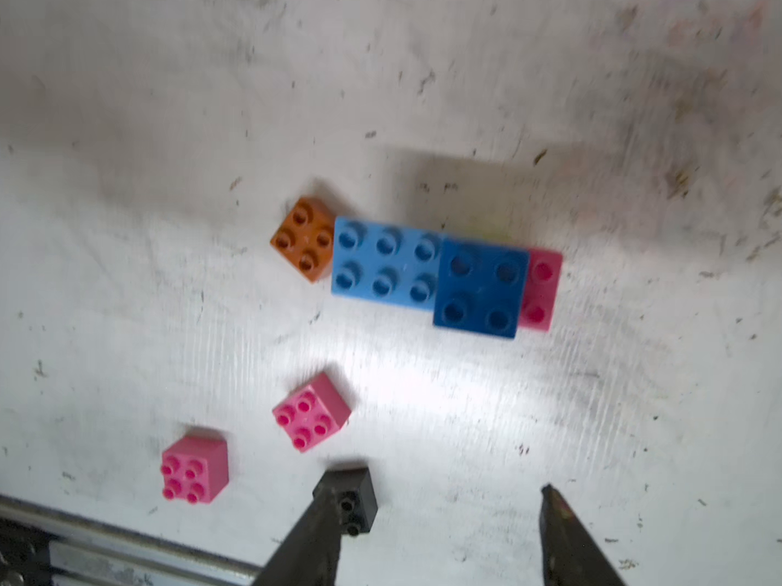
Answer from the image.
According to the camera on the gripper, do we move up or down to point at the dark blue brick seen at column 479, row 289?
up
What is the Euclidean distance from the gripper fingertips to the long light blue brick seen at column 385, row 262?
9.3 cm
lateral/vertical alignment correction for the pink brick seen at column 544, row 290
4.4 cm to the right, 2.2 cm up
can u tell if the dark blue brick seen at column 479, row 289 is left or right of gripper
right
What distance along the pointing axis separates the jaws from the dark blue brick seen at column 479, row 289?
6.4 cm
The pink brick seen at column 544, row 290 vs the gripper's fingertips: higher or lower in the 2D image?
higher
